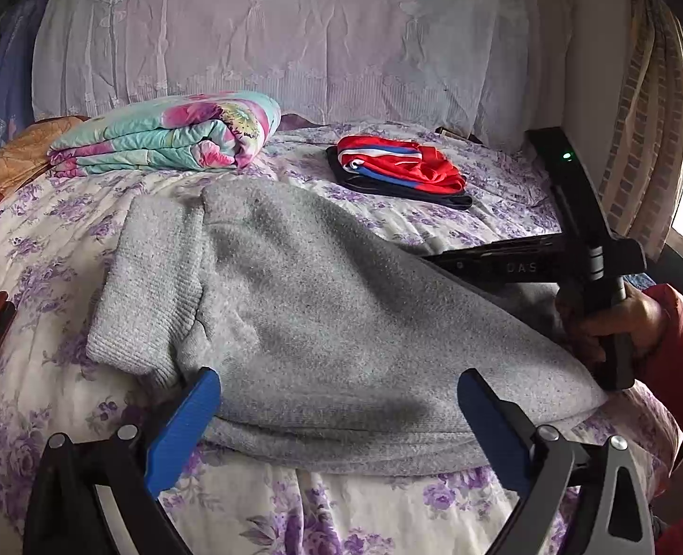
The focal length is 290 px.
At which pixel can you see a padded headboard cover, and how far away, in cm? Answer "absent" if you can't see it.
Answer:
column 293, row 52, 62cm
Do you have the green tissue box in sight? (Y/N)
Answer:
N.
